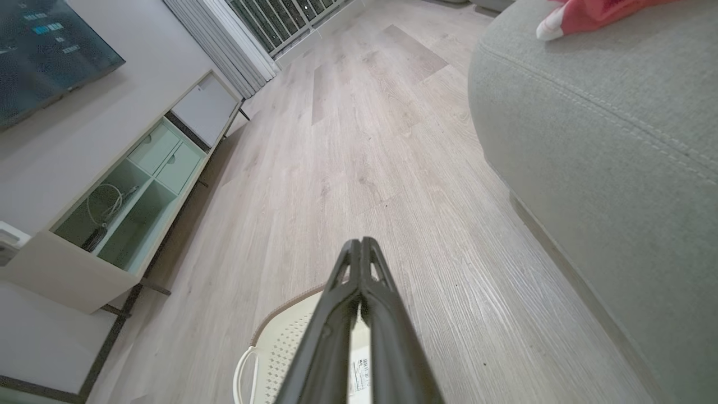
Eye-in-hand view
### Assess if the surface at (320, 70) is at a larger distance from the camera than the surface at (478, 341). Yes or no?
yes

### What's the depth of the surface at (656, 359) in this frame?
Approximately 24.2 cm.

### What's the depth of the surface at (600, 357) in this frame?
Roughly 38.0 cm.

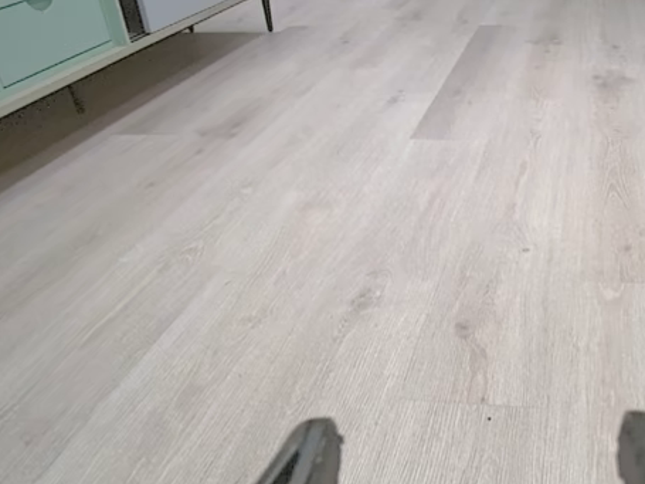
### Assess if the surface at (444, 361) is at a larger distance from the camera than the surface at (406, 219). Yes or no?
no

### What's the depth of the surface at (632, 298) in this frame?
Approximately 98.8 cm.

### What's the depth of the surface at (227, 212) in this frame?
Roughly 145.7 cm.

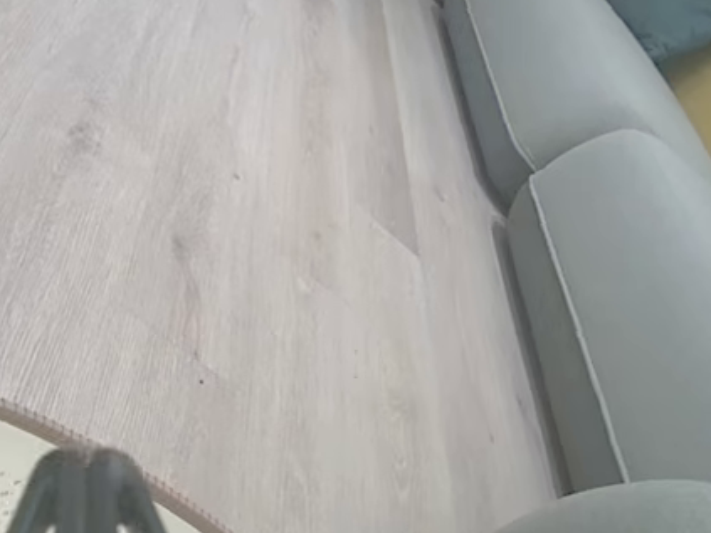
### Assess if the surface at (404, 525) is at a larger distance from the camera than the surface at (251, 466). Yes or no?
yes

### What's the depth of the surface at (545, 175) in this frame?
Approximately 201.4 cm.

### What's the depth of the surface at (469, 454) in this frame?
Roughly 126.3 cm.

